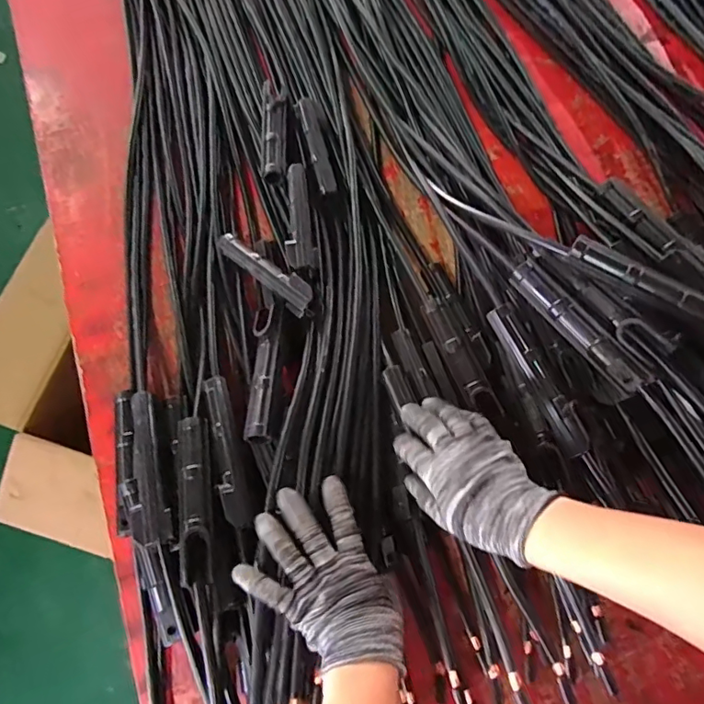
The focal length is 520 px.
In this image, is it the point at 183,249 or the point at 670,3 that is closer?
the point at 183,249

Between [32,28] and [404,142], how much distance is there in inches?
22.36

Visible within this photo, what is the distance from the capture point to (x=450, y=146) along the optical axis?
2.076ft

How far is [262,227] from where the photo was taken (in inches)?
25.51

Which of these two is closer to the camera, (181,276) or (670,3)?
(181,276)

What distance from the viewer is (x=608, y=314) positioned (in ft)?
1.55

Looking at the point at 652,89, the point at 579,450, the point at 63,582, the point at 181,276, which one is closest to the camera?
the point at 579,450

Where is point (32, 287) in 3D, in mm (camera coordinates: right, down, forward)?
(-608, -123, 981)

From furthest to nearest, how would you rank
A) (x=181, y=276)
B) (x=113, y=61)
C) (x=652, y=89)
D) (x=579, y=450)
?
(x=113, y=61)
(x=652, y=89)
(x=181, y=276)
(x=579, y=450)

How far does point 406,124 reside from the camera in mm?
664

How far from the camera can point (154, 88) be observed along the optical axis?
0.70 metres

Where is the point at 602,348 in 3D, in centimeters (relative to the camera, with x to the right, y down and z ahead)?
(22.7, -0.3, 46.6)

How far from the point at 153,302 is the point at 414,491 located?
0.38 metres

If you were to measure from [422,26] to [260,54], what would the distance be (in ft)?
0.76

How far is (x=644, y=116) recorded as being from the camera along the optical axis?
2.168 ft

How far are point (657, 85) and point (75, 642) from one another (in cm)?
158.7

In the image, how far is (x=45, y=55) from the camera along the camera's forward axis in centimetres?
72.5

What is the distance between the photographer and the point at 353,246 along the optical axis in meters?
0.61

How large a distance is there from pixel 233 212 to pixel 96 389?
26.8 centimetres

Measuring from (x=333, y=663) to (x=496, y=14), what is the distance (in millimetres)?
832

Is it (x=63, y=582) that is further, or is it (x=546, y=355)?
(x=63, y=582)

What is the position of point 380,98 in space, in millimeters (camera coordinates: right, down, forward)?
(39, -337, 686)

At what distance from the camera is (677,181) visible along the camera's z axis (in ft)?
2.11
